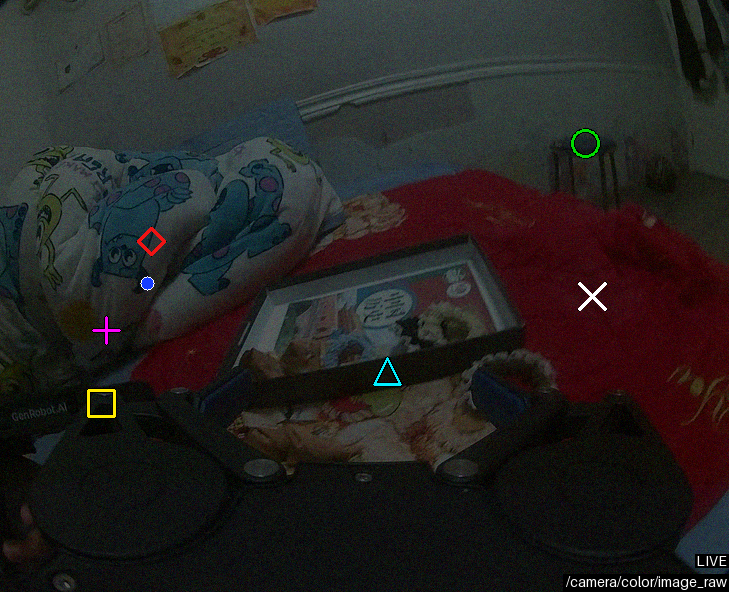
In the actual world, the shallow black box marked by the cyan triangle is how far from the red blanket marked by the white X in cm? Roughly 24.3 centimeters
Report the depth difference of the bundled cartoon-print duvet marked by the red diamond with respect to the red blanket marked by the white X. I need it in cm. Roughly 18.8 centimeters
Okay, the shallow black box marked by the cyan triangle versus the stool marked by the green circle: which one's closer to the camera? The shallow black box
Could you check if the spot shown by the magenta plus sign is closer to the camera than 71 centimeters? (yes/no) Yes
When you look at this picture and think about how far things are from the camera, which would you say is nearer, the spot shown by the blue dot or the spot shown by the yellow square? The spot shown by the yellow square
